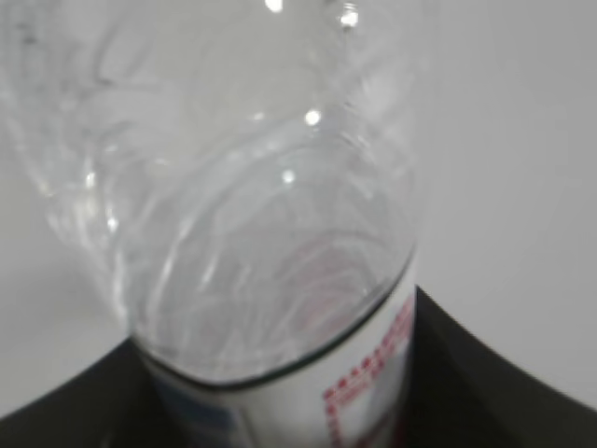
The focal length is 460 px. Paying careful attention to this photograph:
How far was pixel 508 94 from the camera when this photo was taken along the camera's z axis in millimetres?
318

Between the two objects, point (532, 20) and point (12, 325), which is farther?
point (532, 20)

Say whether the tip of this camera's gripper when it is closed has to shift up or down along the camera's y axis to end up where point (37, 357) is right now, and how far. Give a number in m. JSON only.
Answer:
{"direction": "down", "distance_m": 0.044}

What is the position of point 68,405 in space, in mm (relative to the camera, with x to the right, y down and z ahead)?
(-34, 29, 68)

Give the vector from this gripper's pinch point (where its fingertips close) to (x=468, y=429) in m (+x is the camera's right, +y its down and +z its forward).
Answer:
(0.025, 0.006, -0.055)

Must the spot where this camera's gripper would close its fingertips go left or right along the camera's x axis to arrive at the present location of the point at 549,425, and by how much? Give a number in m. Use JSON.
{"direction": "right", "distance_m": 0.034}

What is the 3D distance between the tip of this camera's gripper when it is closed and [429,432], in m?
0.05

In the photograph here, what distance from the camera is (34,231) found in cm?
21.0

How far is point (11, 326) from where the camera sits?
0.20 m

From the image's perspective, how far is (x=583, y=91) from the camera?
1.001 feet

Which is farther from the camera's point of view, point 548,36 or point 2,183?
point 548,36

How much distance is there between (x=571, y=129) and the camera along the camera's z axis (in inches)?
11.85

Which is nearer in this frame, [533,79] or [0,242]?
[0,242]

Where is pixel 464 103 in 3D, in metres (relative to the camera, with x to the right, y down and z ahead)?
(0.115, -0.074, 0.326)

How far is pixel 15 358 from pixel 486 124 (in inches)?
11.99

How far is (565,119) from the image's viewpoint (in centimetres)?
30.4

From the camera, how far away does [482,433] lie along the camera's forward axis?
0.06m

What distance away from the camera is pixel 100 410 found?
0.217 feet

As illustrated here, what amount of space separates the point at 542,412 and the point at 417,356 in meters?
0.03

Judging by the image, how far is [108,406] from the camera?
0.07 meters

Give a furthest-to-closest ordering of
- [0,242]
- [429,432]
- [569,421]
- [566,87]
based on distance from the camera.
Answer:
[566,87], [0,242], [429,432], [569,421]

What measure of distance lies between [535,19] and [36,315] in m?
0.36

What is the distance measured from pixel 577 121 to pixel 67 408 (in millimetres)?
329

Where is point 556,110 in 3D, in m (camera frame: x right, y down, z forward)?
(0.170, -0.064, 0.307)

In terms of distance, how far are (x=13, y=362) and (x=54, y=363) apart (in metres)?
0.02

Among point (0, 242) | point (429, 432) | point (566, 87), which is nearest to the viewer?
point (429, 432)

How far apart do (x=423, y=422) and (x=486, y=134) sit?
0.26 m
